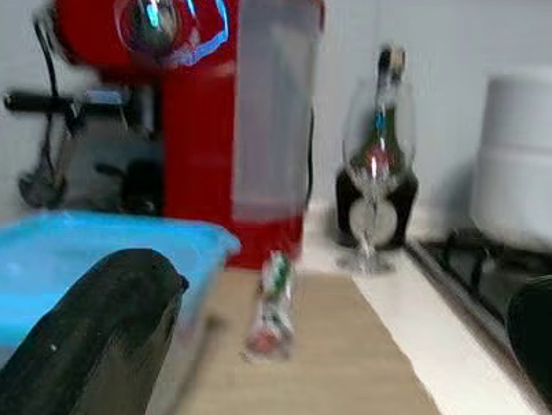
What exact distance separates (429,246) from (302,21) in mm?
298

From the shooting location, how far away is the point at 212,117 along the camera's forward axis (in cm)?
51.1

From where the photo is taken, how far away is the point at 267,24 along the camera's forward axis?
50.3cm

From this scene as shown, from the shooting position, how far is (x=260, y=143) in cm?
52.2

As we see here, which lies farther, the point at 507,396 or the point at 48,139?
the point at 48,139

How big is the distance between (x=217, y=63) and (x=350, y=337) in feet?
0.88

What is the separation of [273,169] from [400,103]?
7.35 inches

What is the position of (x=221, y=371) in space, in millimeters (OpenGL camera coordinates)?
(-32, -97, -322)

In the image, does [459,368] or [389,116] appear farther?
[389,116]

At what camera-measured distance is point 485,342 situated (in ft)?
1.29

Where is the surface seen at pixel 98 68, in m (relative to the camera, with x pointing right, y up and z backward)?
(-0.162, 0.126, -0.520)

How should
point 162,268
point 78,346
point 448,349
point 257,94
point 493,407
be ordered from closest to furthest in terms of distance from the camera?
point 78,346
point 162,268
point 493,407
point 448,349
point 257,94

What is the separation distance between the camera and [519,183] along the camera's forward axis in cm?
52.2

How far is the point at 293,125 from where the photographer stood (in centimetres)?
54.1

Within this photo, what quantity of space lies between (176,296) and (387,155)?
0.52m

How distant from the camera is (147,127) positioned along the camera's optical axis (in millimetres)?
593

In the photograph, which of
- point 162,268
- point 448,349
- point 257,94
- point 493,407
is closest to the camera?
point 162,268

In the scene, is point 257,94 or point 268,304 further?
point 257,94

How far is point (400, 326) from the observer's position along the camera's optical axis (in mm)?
420

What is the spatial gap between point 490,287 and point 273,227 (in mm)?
213

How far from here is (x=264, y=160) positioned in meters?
0.53

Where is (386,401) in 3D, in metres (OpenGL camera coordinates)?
(0.061, -0.108, -0.298)
